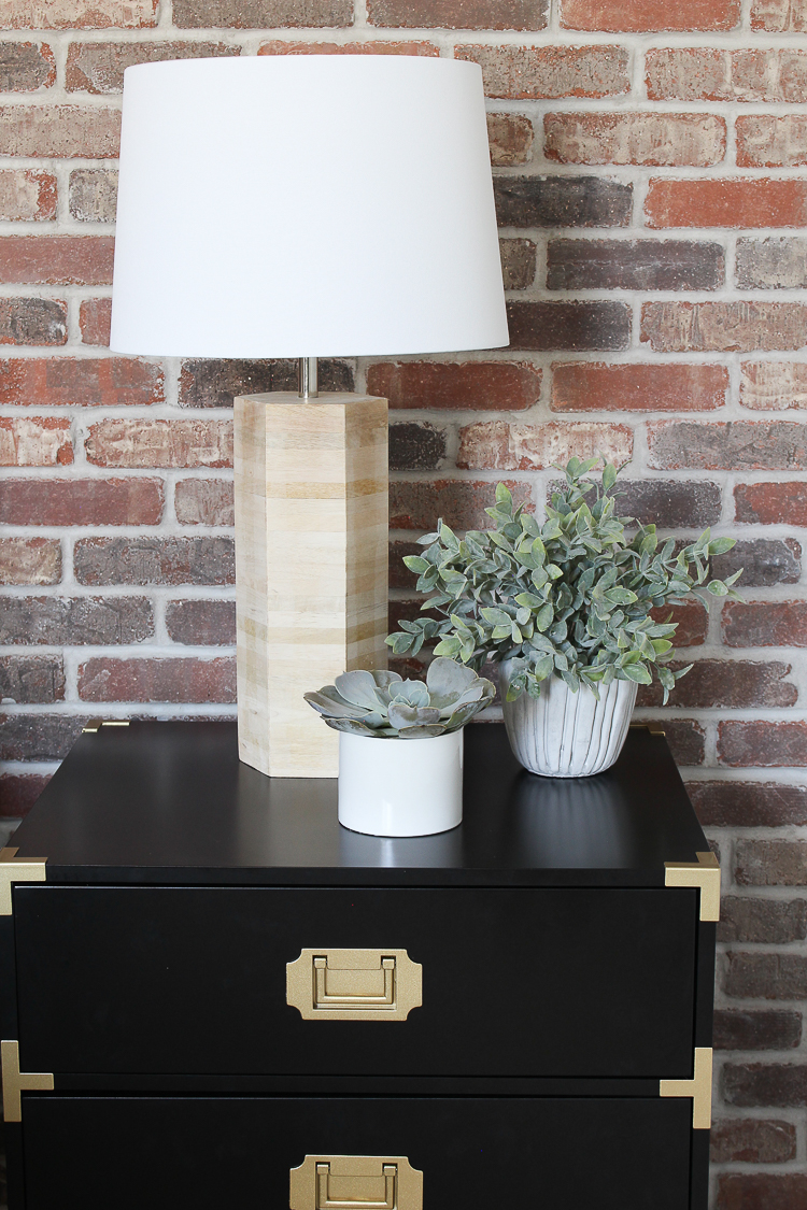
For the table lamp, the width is 0.3 metres.
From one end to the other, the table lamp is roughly 0.6 metres.
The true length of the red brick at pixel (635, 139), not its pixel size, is 0.2 metres.
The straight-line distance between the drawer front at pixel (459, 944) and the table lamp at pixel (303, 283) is 0.6 metres.
